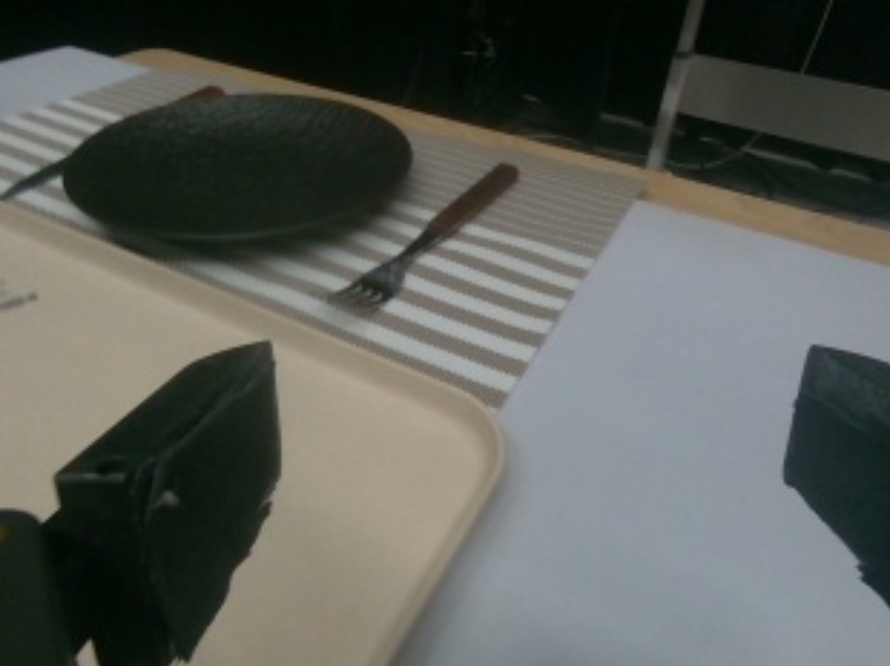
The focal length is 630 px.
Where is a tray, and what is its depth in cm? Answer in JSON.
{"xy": [30, 325], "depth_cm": 29.0}
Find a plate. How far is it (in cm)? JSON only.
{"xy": [254, 165], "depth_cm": 41.7}
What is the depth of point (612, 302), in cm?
33.4
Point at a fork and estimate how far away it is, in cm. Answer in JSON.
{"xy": [374, 288], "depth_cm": 32.8}
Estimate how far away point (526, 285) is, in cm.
34.2
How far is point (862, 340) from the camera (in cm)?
32.2
